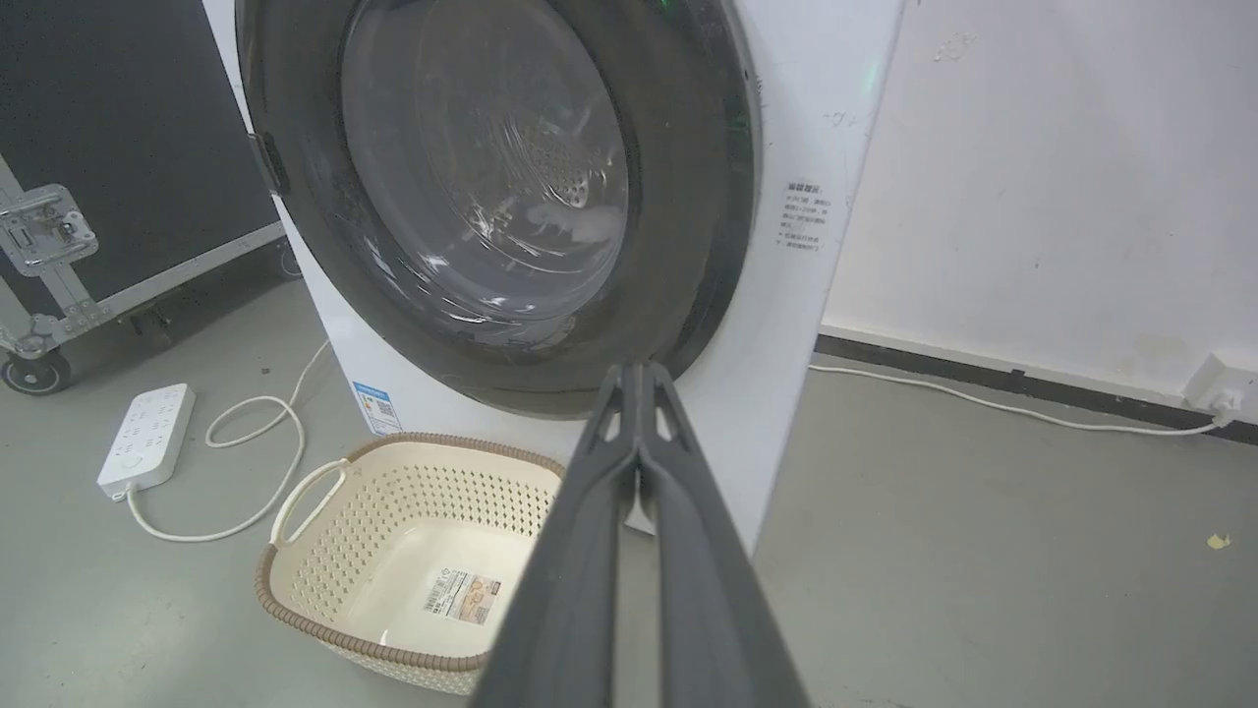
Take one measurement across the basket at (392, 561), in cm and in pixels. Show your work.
Physical span ≈ 24.7 cm
Endpoints: (351, 660), (445, 436)
Span in the image = √((445 - 351)² + (660 - 436)²) = 243 px
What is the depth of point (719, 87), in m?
0.271
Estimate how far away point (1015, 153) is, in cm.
68.4
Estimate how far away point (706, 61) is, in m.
0.268
